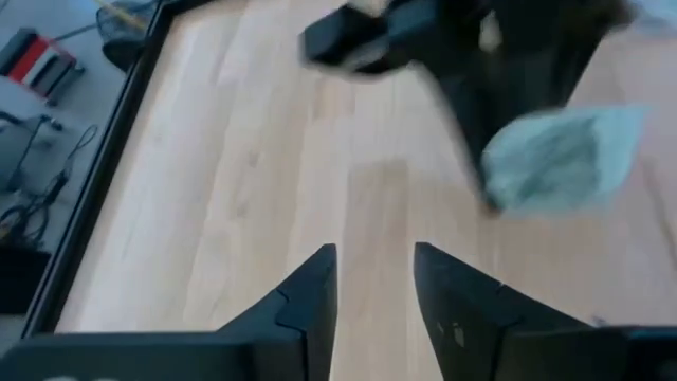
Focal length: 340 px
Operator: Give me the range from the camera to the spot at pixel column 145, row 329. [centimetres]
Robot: 29.4 cm
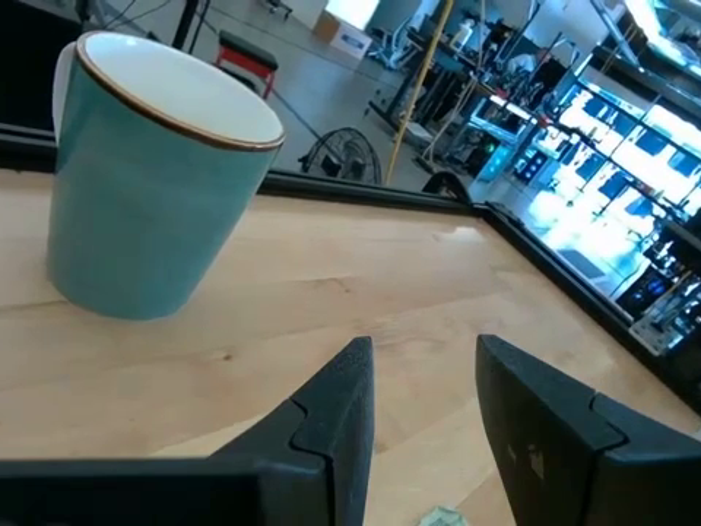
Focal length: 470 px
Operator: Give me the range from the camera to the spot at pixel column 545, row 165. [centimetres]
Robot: 405.9 cm
